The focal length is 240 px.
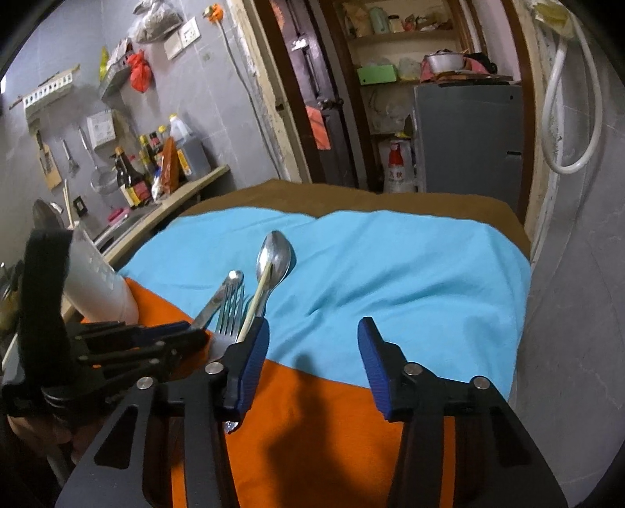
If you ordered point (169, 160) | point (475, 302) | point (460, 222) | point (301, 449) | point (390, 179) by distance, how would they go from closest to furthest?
point (301, 449)
point (475, 302)
point (460, 222)
point (169, 160)
point (390, 179)

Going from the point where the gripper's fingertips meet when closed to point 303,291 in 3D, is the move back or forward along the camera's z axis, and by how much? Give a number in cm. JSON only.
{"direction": "forward", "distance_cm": 5.2}

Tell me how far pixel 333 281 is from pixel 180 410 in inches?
5.37

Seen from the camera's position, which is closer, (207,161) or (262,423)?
(262,423)

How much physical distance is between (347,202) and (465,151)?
2.553ft

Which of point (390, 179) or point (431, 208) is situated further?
point (390, 179)

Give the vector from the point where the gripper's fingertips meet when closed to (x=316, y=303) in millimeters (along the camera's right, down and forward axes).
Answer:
(3, -6, 42)

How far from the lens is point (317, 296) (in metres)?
0.174

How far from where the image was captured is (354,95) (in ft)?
4.559

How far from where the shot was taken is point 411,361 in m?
0.124

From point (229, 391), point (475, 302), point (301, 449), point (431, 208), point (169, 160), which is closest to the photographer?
point (229, 391)

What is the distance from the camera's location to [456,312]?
0.131m

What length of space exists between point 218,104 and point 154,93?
36.4 cm

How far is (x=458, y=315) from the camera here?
0.423 feet

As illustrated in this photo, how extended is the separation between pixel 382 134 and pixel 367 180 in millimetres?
406

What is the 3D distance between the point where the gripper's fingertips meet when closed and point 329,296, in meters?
0.045

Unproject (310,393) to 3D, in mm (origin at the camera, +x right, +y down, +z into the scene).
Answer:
(0, 80, 129)

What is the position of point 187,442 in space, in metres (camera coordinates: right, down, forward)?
(-0.031, 0.047, 0.043)

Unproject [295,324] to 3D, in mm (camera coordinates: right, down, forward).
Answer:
(-10, 45, 166)

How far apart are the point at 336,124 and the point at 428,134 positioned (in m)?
0.574

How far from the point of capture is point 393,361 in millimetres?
80

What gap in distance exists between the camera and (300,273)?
19.5 cm

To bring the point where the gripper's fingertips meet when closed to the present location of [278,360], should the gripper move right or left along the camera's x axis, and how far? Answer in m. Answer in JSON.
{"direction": "left", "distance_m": 0.022}

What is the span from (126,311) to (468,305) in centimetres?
32.7

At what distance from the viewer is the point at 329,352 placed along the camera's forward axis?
0.146m

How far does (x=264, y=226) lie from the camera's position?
0.843 ft

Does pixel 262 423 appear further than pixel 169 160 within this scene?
No
